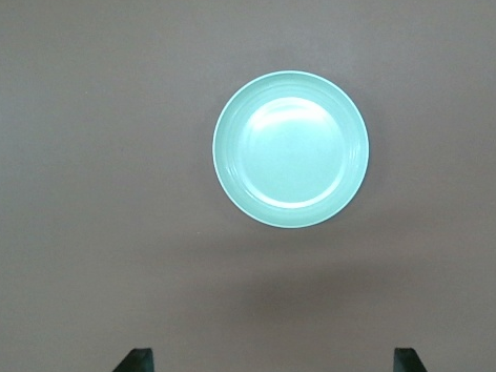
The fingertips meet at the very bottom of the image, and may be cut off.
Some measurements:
The green plate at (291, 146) closer than 70 cm to the fingertips? Reply YES or NO.

YES

